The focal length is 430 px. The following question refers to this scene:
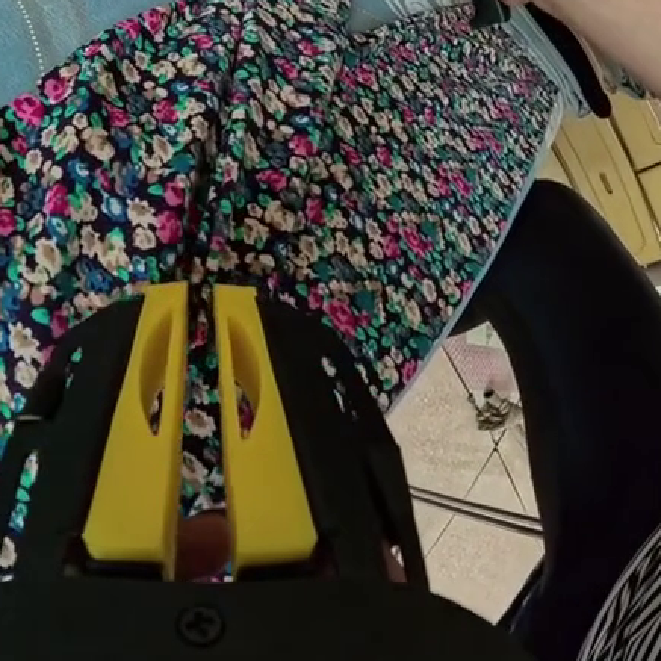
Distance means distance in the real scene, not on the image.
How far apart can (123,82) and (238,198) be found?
87 millimetres

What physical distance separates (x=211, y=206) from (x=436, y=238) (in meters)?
0.17

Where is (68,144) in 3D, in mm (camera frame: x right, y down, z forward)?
(-111, -83, 151)

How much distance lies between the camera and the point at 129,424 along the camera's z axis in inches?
2.96

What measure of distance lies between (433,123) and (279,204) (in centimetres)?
18.5

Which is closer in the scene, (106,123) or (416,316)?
(106,123)

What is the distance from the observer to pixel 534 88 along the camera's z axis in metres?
0.47

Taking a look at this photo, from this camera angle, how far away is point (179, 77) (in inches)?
7.60

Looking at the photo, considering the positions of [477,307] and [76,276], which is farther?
[477,307]

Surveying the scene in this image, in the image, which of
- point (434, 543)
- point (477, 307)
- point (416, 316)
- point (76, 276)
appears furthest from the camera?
point (434, 543)

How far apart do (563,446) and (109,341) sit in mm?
440

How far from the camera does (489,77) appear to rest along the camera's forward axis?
1.359ft

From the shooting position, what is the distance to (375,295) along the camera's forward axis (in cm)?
26.2

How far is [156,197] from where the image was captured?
0.17 m

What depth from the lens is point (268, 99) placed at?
22.5cm

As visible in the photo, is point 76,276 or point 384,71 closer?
point 76,276

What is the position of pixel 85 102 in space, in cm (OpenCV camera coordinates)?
(-10.7, -10.7, 15.6)

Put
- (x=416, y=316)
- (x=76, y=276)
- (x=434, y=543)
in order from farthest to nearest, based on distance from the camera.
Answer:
(x=434, y=543), (x=416, y=316), (x=76, y=276)

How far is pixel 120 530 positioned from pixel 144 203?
15.2 cm

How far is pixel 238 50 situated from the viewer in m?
0.22

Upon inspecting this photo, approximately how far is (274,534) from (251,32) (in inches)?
10.59

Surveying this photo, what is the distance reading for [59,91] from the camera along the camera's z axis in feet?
0.50

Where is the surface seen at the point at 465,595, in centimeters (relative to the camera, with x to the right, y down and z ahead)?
(46.8, 81.1, 119.8)
